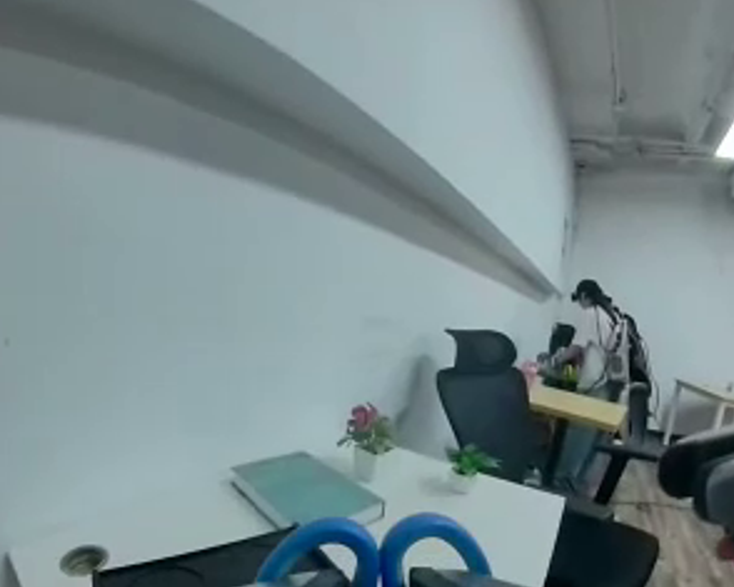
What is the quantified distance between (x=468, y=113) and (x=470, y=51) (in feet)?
0.777

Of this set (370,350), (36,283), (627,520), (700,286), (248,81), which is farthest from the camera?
(700,286)

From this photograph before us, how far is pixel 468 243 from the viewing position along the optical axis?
1.696 meters

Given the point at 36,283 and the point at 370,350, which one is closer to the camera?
the point at 36,283

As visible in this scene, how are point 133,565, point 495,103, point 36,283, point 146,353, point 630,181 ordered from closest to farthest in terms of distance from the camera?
point 133,565 < point 36,283 < point 146,353 < point 495,103 < point 630,181

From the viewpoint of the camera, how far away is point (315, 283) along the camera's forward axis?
34.22 inches

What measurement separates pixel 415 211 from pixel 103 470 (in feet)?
3.606

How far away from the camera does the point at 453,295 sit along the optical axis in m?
1.599

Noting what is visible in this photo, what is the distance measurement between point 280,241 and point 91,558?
639mm

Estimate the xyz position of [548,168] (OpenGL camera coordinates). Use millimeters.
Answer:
(1269, 936, -2596)

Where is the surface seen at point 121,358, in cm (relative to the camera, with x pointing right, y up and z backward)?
(-36.7, -8.1, -50.2)

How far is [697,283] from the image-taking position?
3.501 metres

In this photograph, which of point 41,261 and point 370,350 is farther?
point 370,350

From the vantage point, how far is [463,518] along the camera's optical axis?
565 mm

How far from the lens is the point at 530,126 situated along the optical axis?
6.677 feet

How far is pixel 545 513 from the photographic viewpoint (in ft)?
1.935

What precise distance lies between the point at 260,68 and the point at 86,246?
374mm

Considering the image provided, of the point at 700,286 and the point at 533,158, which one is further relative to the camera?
the point at 700,286

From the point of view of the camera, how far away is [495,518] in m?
0.569

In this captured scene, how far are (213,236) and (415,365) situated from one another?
0.914 m

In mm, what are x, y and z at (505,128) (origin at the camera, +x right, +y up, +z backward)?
(576, 722, -1571)

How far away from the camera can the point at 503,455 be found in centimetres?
115.1

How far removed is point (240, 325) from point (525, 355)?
2941 mm
